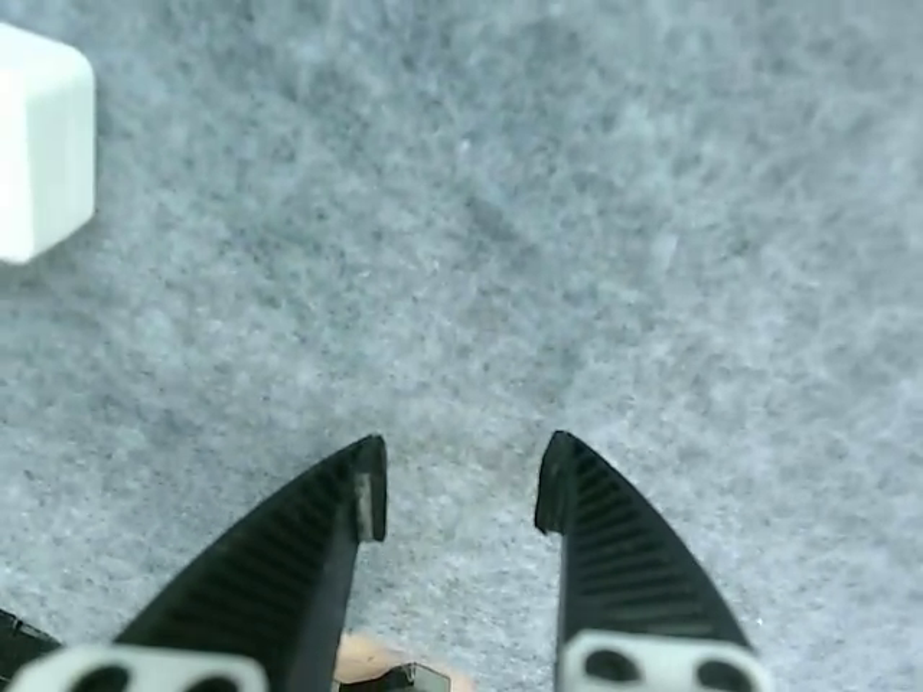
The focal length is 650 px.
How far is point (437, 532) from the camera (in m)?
0.156
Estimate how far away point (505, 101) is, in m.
0.105
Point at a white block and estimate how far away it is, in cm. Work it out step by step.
Position in the image: (43, 144)
Edge pixels: (48, 38), (48, 248)
Size in pixels = 248 - 38 = 210 px
Real size ≈ 3.2 cm
Distance from the camera = focal length · real size / size in pixels = 650 · 3.2 / 210 = 9.9 cm
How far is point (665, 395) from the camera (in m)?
0.131
